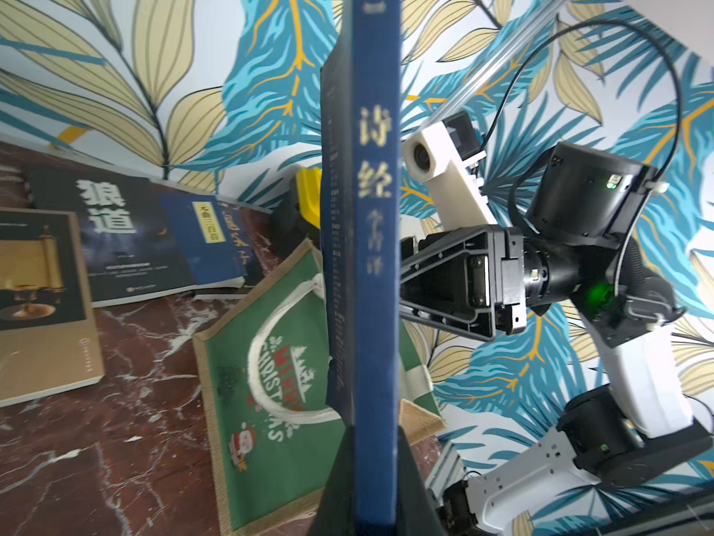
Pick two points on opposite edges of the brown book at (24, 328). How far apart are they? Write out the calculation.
Physical size ≈ 21.0 cm
Edges: (24, 209), (24, 401)
Apparent size = 401 − 209 = 192 px
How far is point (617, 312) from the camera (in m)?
0.24
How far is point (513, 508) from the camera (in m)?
0.44
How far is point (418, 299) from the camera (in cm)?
19.8
